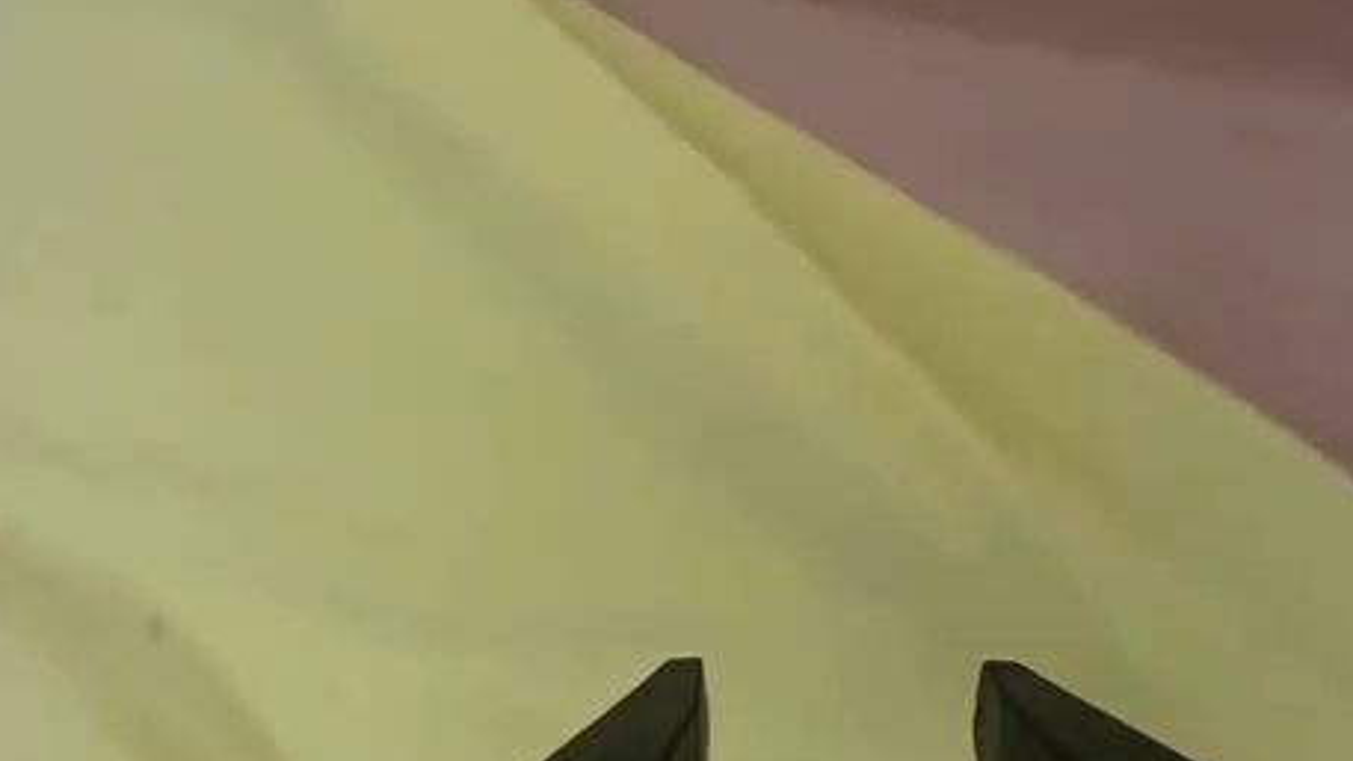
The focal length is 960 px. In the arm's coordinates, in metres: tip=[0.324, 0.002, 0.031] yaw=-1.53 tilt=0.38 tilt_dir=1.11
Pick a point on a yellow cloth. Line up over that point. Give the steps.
Yellow cloth: pixel (404, 383)
Where the gripper would land: (912, 598)
Error right in the image ≈ -0.092 m
Error up in the image ≈ 0.032 m
Image right, in the arm's axes = (cos(yaw), sin(yaw)) = (cos(-1.53), sin(-1.53)) = (0.041, -0.999)
Image up, in the arm's axes = (-sin(yaw), cos(yaw)) = (0.999, 0.041)
Move = error right · image right + error up · image up = -0.092 · (0.041, -0.999) + 0.032 · (0.999, 0.041) = (0.028, 0.093) m
New position = tip + move = (0.324, 0.002) + (0.028, 0.093) = (0.352, 0.095) m
Length of the move = √(0.028² + 0.093²) = 0.097 m
Lined up to begin with (within 0.02 m)? 0.097 ≥ 0.02, so no
